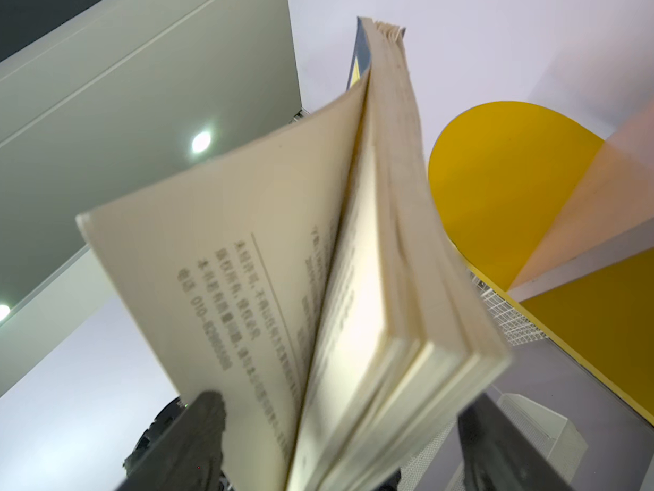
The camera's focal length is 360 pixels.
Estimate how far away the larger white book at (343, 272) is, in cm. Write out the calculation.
Real size: about 6.7 cm
Endpoints: (169, 376), (438, 217)
Size in the image = sqrt((438 - 169)^2 + (376 - 217)^2) = 312 px
Depth = focal length * real size / size in the image = 360 * 6.7 / 312 = 7.7 cm
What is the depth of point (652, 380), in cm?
27.9
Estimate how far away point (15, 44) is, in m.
1.356
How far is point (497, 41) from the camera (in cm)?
42.1
